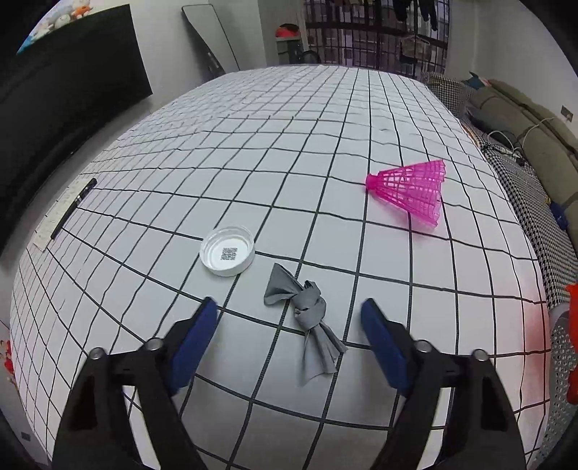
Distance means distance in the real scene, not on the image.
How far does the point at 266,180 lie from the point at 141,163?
23.9 centimetres

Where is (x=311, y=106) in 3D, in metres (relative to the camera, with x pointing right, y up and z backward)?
(0.039, 0.235, -0.333)

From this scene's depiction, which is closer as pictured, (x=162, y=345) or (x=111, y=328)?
(x=162, y=345)

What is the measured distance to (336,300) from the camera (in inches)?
5.17

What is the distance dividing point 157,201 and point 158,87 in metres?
1.66

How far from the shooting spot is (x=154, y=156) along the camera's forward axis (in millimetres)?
289

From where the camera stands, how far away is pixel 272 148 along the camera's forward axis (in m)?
0.25

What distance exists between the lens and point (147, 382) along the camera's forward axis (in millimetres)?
48

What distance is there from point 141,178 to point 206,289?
22.0 centimetres

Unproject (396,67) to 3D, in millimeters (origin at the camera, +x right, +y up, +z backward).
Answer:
(1665, 2717, -2329)

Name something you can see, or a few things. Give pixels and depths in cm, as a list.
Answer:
- checked tablecloth [252,144]: 25.9 cm
- white bottle cap [227,251]: 16.0 cm
- knotted grey cloth scrap [307,318]: 10.9 cm
- pink shuttlecock [412,191]: 14.4 cm

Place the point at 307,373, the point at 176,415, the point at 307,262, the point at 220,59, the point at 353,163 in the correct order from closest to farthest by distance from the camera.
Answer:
the point at 176,415 < the point at 307,373 < the point at 307,262 < the point at 353,163 < the point at 220,59

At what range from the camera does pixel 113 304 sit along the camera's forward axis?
5.41 inches

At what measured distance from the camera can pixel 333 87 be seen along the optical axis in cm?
42.3

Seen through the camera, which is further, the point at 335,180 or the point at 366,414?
the point at 335,180

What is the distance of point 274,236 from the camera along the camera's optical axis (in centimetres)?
16.6

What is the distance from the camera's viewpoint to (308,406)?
9.4 cm

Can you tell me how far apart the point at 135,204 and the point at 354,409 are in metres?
0.28
